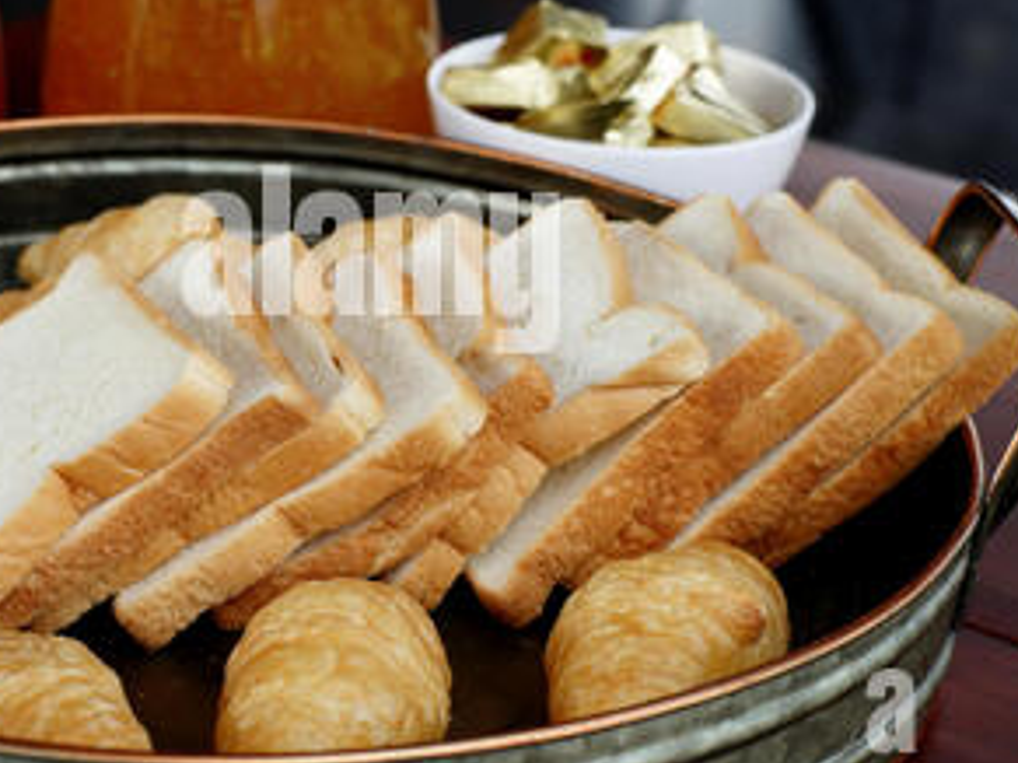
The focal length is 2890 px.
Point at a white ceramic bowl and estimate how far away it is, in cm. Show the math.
Pixel: (666, 162)
Opposite edges: (432, 113), (802, 141)
Span in pixels = sqrt((802 - 432)**2 + (141 - 113)**2) = 371 px
Physical span ~ 12.1 cm
Distance from the camera = focal length * physical span / span in pixels = 2890 * 12.1 / 371 = 94.3 cm
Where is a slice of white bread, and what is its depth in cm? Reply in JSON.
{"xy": [12, 446], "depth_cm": 79.7}
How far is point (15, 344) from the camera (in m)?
0.820
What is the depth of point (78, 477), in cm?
78.4
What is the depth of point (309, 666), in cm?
73.1
